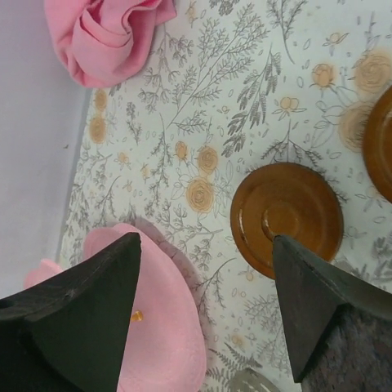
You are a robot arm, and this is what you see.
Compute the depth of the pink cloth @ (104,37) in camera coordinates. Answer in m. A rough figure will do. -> 0.36 m
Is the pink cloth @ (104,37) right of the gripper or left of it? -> left
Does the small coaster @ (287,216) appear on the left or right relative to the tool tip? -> right
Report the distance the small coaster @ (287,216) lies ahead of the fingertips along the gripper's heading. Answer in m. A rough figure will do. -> 0.11 m
